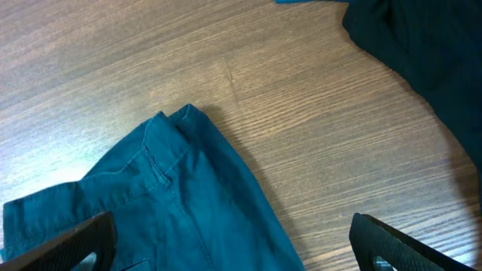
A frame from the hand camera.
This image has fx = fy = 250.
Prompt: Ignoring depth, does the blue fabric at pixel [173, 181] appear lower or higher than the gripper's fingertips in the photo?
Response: higher

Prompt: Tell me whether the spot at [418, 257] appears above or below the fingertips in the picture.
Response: below

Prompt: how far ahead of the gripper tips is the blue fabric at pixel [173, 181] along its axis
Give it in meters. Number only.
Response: 0.129

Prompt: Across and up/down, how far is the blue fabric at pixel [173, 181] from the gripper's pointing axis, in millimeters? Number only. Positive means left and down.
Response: [66, 72]

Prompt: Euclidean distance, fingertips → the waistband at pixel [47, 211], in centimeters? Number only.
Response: 26.2

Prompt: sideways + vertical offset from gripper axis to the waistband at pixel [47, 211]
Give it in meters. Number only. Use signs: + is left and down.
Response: [0.202, 0.109]

